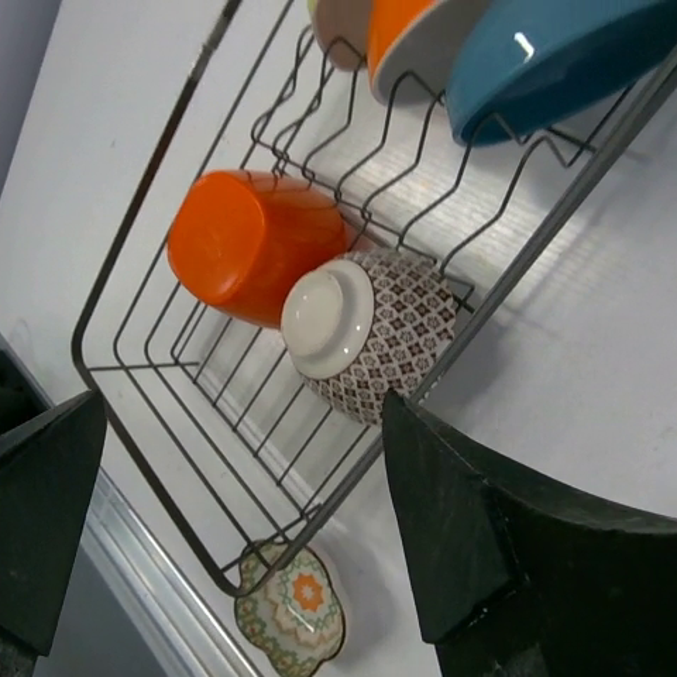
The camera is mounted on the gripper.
Query: remaining fingertip advance to the blue bowl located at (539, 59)? Report lengths in inches. Format: JSON
Result: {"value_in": 5.9}
Query: Operator check: the blue bowl left or right of TCP? Format: JSON
Result: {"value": "right"}
